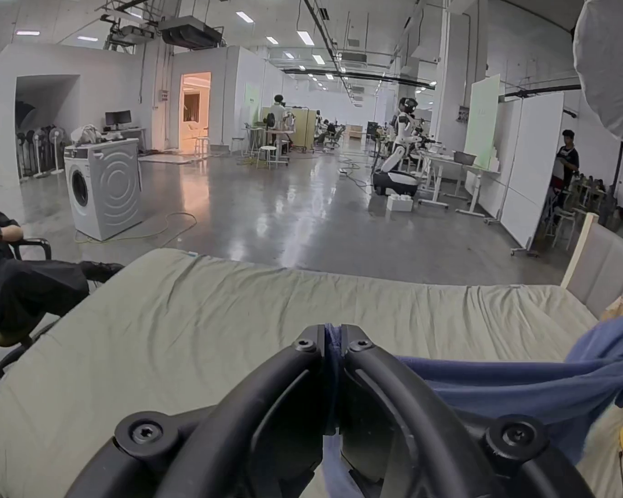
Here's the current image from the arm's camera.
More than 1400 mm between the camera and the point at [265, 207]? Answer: yes
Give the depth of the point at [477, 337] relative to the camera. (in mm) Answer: approximately 700 mm
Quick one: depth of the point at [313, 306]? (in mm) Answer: approximately 844 mm
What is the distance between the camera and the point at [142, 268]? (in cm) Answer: approximately 92.6 cm
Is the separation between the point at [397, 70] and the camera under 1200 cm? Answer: yes
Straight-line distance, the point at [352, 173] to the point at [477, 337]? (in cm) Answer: approximately 458.3 cm
